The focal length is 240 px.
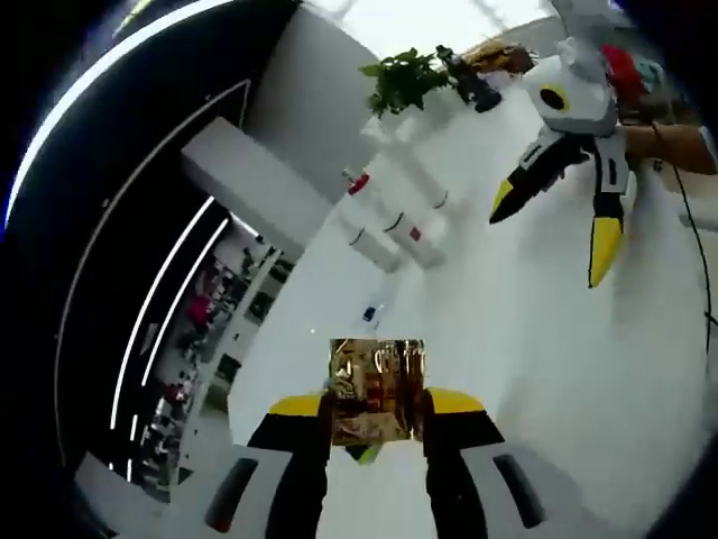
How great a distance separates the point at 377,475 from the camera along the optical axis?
191 mm

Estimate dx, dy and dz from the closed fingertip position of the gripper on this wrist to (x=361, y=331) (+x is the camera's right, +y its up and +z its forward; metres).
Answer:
(-0.013, -0.032, 0.273)

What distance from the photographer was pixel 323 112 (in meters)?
2.309

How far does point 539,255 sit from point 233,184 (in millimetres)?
2831

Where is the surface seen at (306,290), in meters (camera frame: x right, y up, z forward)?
(-0.235, -0.026, 0.851)

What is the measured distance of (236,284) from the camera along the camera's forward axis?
4.039m

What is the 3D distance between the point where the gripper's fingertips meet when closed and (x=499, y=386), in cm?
12.6

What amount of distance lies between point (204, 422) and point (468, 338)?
2730mm

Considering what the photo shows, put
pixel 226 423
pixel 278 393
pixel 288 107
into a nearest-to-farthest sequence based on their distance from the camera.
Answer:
pixel 278 393 → pixel 226 423 → pixel 288 107

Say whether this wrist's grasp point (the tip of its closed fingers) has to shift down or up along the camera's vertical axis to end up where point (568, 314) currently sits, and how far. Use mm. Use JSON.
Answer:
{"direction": "up", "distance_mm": 23}

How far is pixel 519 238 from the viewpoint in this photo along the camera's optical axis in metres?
0.242

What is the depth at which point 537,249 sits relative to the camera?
0.696 feet

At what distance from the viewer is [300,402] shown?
0.092 m

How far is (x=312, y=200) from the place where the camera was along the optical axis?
268.2 cm

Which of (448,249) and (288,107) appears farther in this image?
(288,107)

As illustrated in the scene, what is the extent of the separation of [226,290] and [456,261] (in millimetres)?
4620

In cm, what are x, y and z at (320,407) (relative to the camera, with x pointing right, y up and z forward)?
(-2.2, -5.3, 9.0)

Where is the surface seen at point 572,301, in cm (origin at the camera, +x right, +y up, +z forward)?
(17.6, -1.6, 15.1)

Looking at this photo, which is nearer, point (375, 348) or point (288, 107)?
point (375, 348)

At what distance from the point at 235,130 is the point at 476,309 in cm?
321.2

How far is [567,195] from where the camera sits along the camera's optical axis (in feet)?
0.673

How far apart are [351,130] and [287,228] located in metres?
1.402

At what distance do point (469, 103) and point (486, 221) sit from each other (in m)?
0.737

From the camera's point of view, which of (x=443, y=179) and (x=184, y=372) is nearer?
(x=443, y=179)

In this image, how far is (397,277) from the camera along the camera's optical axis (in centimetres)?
41.2

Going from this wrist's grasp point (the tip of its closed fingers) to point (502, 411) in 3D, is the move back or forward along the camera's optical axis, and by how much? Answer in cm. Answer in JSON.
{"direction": "forward", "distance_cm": 2.7}

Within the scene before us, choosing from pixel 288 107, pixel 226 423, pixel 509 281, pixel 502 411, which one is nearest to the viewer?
pixel 502 411
